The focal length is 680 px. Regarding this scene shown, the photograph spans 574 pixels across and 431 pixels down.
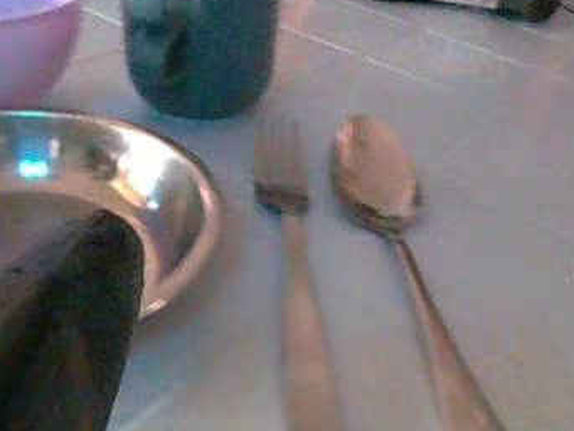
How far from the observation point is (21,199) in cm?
25.8

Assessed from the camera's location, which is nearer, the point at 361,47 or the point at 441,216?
the point at 441,216

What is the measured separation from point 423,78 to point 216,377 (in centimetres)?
30.0

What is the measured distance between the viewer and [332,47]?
0.476 m

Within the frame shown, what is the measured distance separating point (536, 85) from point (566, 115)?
0.165 feet

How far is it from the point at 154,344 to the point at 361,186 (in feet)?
0.375

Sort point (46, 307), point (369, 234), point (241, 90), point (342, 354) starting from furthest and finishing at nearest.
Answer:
1. point (241, 90)
2. point (369, 234)
3. point (342, 354)
4. point (46, 307)

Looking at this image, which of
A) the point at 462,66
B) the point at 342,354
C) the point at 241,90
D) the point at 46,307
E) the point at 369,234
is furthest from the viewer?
the point at 462,66

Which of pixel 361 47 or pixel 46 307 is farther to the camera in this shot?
pixel 361 47

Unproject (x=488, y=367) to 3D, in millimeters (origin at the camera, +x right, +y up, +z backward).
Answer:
(65, -49, -218)

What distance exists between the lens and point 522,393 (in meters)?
0.210

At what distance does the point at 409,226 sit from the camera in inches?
11.08

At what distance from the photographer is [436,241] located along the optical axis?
10.94 inches

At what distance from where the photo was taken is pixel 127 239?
0.095 m

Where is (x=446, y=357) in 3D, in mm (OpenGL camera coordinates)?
(51, -45, -216)

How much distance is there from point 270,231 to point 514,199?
12.5 centimetres

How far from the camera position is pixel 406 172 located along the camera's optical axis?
0.292 m

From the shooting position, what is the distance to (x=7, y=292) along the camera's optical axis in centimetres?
7.3

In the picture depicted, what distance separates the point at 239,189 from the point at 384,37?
0.269 meters

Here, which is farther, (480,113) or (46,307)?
(480,113)

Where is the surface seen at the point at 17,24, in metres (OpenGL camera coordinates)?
(-0.101, 0.072, -0.259)

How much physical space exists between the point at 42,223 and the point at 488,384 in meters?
0.164

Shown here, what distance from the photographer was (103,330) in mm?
84
